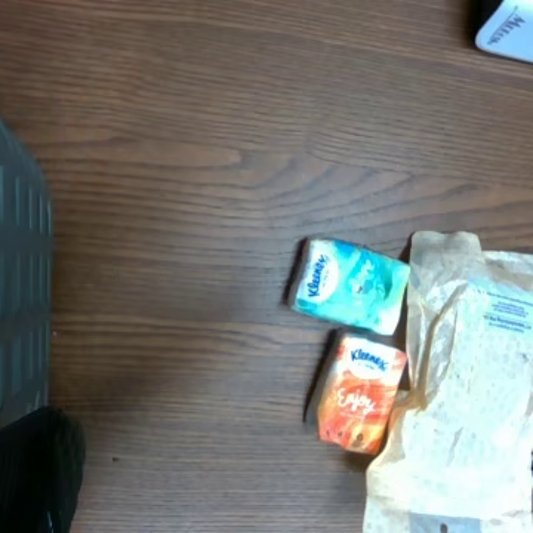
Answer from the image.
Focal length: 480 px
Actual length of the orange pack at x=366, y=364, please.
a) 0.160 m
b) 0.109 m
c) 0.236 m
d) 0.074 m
d) 0.074 m
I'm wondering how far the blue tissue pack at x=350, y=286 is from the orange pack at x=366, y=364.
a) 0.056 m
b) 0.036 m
a) 0.056 m
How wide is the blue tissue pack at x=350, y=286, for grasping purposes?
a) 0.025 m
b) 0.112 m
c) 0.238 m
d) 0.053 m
d) 0.053 m
